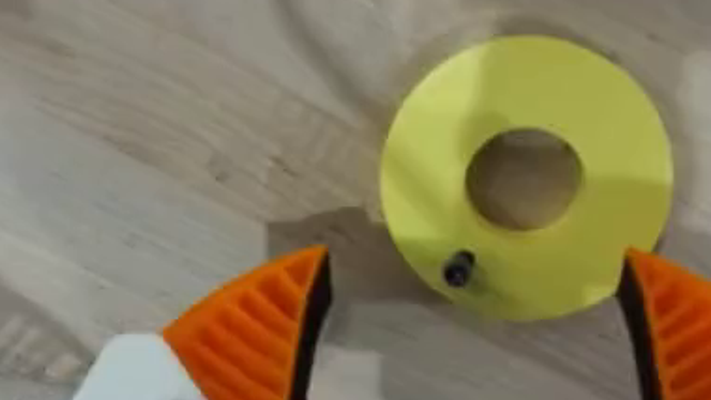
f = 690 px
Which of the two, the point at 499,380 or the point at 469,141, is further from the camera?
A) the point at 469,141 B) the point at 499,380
B) the point at 499,380
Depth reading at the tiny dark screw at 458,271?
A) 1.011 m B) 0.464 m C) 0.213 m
C) 0.213 m
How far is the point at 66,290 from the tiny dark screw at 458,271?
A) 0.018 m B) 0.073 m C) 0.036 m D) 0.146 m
D) 0.146 m
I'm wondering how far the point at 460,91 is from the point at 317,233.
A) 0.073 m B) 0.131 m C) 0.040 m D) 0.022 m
A) 0.073 m
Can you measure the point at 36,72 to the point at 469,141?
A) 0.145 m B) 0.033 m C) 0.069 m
A) 0.145 m
